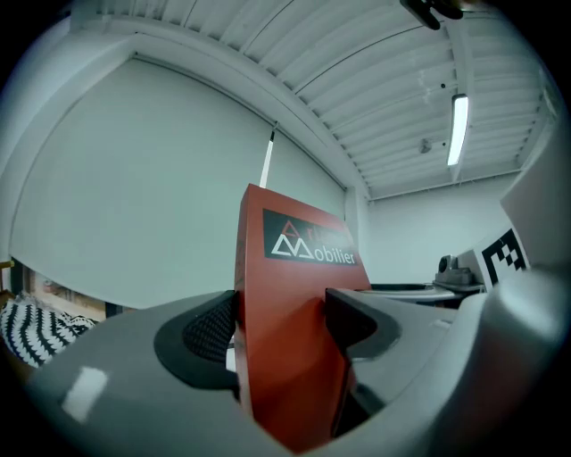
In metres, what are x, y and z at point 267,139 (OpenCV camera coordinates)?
(-0.155, -0.868, 1.220)

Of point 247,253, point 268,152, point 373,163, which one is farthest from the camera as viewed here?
point 373,163

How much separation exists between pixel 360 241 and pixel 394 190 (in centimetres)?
161.5

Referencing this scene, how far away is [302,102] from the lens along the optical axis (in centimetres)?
126.9

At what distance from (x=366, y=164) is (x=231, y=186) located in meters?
2.44

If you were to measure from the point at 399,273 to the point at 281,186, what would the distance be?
300.9 cm

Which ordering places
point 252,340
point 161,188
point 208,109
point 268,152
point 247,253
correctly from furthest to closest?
point 268,152, point 208,109, point 161,188, point 247,253, point 252,340

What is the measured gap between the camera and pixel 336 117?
55.50 inches

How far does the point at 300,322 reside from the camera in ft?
0.26

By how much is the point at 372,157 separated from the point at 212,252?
2696 mm

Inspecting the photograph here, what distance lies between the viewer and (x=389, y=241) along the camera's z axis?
8.137 ft

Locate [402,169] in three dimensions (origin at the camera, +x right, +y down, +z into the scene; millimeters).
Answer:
(2347, -1096, 1981)

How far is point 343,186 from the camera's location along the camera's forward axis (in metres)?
2.37

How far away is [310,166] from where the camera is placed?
1.70 meters

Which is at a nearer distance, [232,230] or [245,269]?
[245,269]

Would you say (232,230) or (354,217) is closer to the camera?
(232,230)

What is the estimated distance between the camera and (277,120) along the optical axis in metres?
1.30

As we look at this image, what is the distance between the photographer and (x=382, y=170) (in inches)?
85.66

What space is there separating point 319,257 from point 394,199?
3593 mm

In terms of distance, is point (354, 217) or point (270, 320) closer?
point (270, 320)

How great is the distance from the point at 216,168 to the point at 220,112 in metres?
0.58

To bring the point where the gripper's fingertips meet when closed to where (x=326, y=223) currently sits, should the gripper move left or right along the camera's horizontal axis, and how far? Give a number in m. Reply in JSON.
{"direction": "right", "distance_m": 0.039}

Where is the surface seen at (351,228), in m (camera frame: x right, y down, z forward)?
(1.218, 0.066, 2.194)

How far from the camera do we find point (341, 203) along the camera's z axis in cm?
225.2

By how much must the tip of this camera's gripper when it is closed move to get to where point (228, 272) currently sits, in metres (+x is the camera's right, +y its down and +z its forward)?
(-0.365, 0.263, 0.720)

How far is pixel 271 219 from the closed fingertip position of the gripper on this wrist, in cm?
6.1

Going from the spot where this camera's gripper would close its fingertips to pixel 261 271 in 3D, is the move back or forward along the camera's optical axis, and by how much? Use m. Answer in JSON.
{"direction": "back", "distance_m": 0.023}
